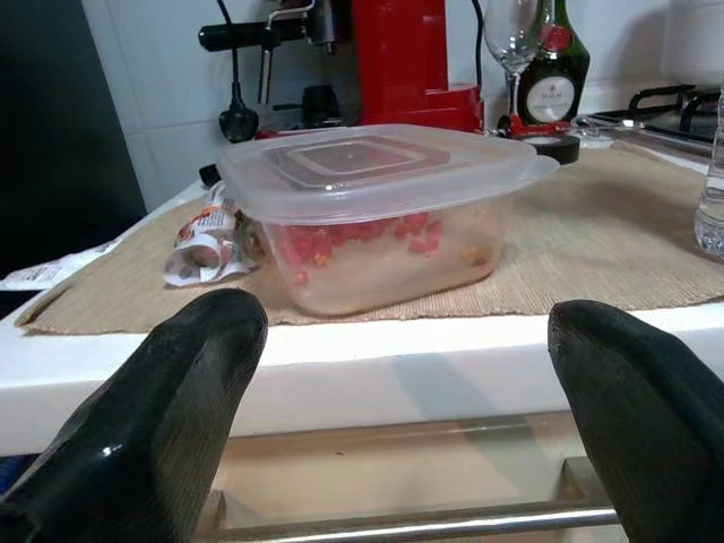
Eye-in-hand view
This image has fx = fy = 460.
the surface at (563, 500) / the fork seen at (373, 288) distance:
Not in the image.
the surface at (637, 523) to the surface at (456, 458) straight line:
160 mm.
